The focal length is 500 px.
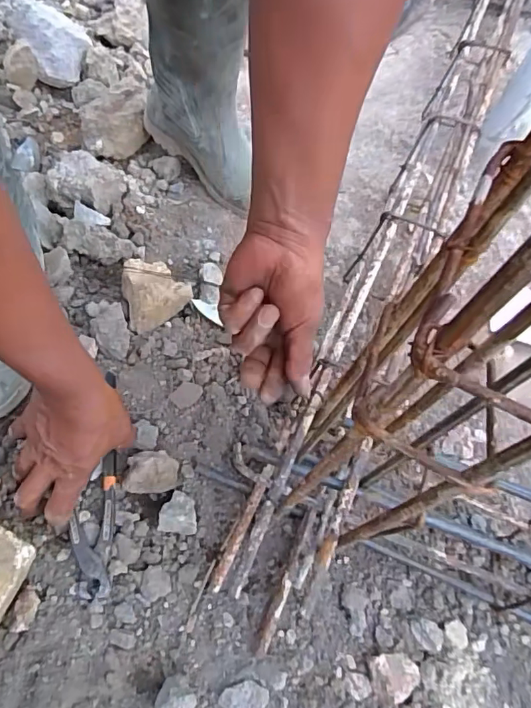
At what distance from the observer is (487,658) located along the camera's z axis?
507 mm

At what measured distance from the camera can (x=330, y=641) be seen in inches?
18.50

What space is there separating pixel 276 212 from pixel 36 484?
0.32m

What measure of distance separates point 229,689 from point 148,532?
0.497 ft

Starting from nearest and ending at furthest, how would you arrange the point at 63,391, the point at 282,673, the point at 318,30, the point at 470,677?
1. the point at 318,30
2. the point at 63,391
3. the point at 282,673
4. the point at 470,677

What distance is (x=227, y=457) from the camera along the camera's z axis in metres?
0.55

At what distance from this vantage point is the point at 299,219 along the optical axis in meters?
0.39

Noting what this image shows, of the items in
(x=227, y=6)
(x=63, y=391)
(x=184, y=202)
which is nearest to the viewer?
(x=63, y=391)

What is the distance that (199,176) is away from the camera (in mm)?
758

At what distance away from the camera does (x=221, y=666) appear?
17.27 inches

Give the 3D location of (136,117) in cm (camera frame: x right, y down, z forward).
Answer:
(-20.3, -36.8, 75.0)

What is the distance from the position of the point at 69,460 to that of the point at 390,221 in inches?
16.39

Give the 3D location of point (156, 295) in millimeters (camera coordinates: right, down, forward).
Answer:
(-137, -72, 599)

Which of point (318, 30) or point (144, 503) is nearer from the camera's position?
point (318, 30)

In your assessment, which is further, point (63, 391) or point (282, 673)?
point (282, 673)

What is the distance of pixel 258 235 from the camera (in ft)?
1.32

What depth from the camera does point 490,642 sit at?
1.683ft

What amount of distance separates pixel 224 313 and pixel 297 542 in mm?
240

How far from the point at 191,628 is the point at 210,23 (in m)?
0.64

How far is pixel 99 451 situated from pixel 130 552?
110mm

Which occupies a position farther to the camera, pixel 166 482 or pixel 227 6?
pixel 227 6

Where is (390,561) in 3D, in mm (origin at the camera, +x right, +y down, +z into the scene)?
(122, 211, 529)

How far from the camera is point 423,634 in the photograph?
488 millimetres
